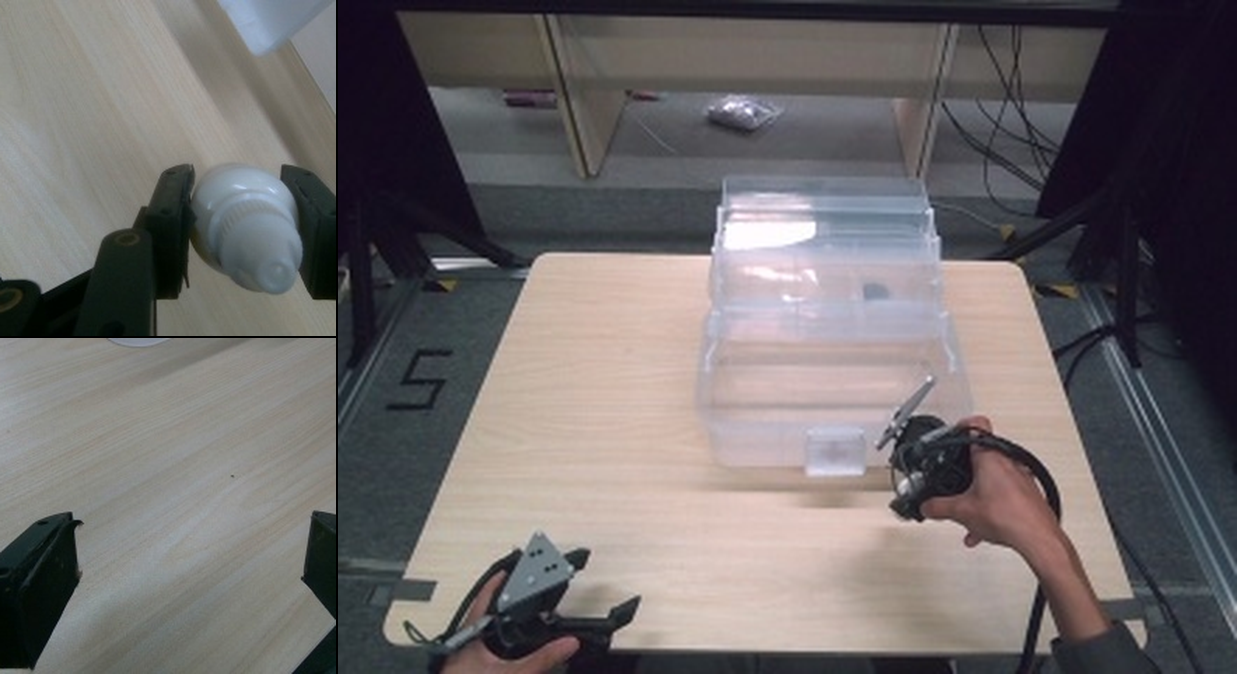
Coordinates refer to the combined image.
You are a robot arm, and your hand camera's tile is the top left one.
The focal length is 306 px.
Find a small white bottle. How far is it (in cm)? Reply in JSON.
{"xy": [245, 231], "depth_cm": 7.0}
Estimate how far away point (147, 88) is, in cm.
17.3
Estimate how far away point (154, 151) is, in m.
0.174
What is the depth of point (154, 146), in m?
0.174
